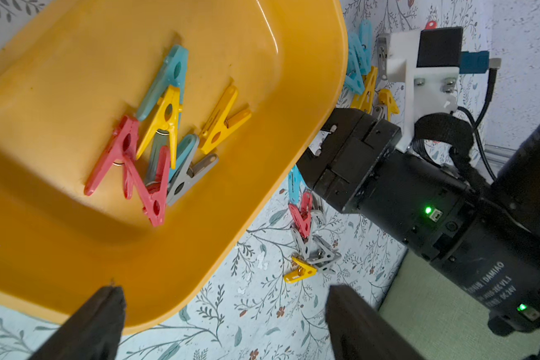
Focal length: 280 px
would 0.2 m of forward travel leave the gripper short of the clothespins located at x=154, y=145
No.
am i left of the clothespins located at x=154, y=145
No.
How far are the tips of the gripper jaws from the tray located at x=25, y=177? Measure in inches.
The gap from the gripper tips to the tray located at x=25, y=177 is around 5.7 in.
